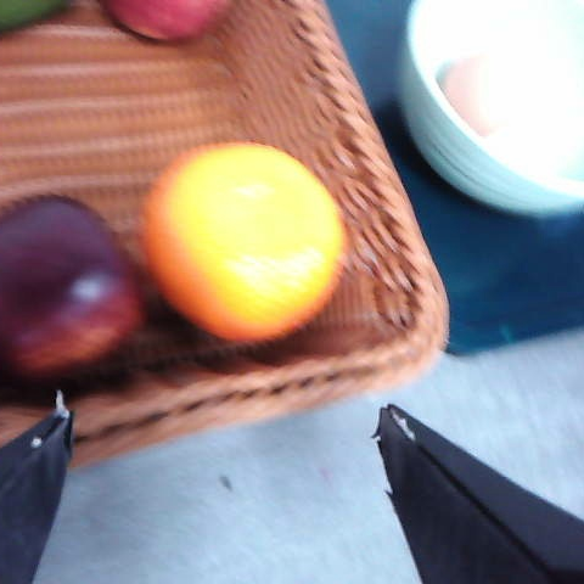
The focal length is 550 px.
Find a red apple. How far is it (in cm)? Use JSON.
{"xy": [44, 297], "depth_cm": 16.9}
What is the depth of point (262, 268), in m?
0.188
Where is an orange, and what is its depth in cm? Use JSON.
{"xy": [245, 236], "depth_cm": 18.9}
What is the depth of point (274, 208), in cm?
19.4
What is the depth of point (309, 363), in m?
0.188
